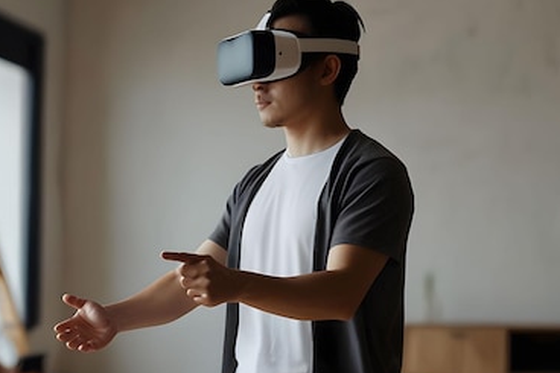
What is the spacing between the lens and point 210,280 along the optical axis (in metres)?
1.15

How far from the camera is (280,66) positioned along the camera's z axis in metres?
1.41

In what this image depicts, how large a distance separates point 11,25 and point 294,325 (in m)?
5.04

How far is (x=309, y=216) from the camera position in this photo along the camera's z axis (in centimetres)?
139

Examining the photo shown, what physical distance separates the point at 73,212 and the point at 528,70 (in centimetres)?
290

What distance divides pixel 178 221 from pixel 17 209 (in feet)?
3.24

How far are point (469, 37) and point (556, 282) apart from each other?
1484 millimetres

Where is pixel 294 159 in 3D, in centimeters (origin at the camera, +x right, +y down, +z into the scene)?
(2, -4, 148)

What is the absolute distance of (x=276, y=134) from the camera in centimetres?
616

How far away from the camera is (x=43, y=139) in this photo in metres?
6.37

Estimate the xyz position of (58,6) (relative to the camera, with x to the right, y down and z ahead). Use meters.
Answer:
(-1.39, -1.13, 6.50)

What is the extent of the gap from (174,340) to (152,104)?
4.81 feet

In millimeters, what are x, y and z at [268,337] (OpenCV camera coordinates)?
(-15, 202, 1382)

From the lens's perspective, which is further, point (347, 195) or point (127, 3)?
point (127, 3)

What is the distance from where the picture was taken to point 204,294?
3.76 feet

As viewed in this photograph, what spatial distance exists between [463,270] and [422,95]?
3.40ft

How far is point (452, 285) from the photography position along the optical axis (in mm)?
5931

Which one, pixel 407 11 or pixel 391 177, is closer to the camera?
pixel 391 177

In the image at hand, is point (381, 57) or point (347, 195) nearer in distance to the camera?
point (347, 195)

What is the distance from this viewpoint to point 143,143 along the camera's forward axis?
642cm

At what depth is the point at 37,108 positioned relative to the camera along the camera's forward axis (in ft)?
20.7
